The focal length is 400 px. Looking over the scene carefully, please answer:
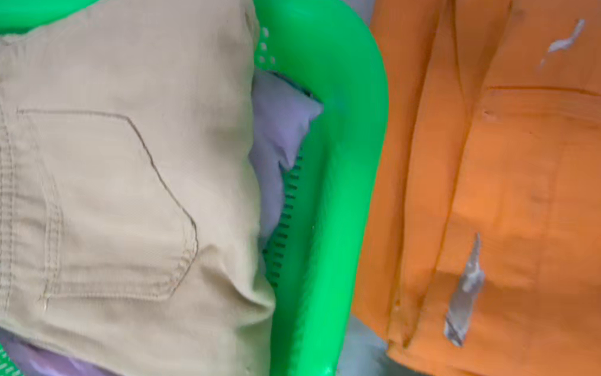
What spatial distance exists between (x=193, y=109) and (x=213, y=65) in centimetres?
2.1

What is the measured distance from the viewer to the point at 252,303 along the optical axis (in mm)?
217

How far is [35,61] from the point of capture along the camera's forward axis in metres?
0.211

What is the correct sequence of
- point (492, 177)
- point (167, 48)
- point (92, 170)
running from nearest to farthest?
point (167, 48) → point (92, 170) → point (492, 177)

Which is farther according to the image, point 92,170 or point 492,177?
point 492,177

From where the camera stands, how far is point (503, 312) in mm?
216

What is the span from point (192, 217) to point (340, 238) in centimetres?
7.5

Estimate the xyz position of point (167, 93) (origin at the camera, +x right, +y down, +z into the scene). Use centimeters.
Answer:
(-6.6, -4.4, 19.1)

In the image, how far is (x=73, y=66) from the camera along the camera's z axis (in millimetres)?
203

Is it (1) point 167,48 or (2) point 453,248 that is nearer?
(1) point 167,48

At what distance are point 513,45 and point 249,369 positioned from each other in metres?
0.208

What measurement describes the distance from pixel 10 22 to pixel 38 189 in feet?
0.364

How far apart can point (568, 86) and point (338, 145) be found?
12.0cm

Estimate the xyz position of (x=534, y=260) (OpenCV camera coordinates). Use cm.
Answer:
(11.0, 3.5, 23.4)

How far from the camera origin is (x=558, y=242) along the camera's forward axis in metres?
0.236

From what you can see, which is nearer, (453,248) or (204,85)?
(204,85)

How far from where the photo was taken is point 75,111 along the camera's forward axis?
0.688ft

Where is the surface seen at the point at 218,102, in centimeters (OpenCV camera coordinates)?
(-4.1, -3.8, 19.2)

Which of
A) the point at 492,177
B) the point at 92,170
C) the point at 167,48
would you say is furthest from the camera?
the point at 492,177

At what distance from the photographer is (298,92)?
0.242 metres

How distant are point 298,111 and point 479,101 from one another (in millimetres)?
95

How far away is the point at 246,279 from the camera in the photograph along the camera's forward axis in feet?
0.682

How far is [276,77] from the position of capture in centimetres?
24.1
